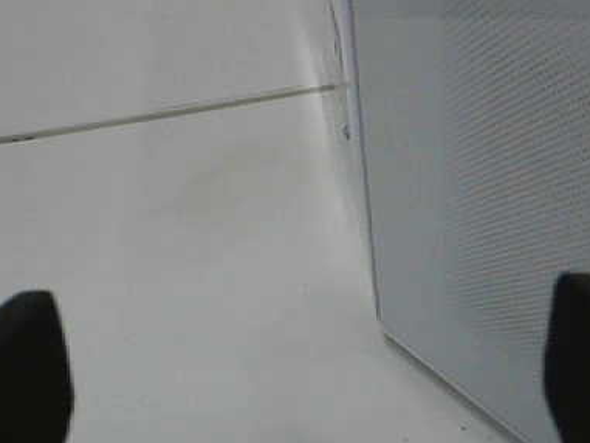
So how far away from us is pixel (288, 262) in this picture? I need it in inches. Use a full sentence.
Measured from the camera, pixel (288, 262) is 17.0 inches away.
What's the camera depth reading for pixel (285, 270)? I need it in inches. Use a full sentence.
Pixel (285, 270) is at a depth of 16.8 inches.
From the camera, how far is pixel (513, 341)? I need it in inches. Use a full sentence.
From the lens, pixel (513, 341) is about 11.6 inches away.
